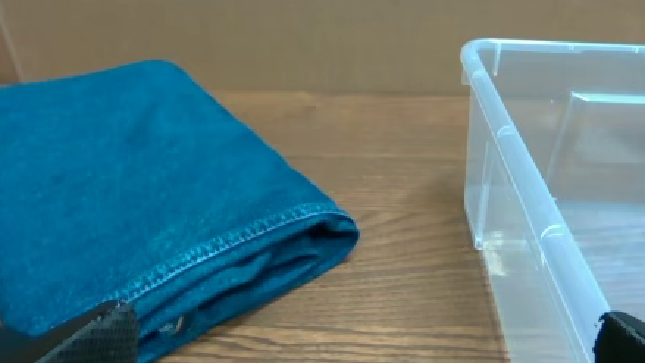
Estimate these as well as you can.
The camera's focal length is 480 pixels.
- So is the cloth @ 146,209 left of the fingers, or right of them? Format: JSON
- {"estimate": "left"}
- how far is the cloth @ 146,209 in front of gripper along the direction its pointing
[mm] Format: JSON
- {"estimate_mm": 191}
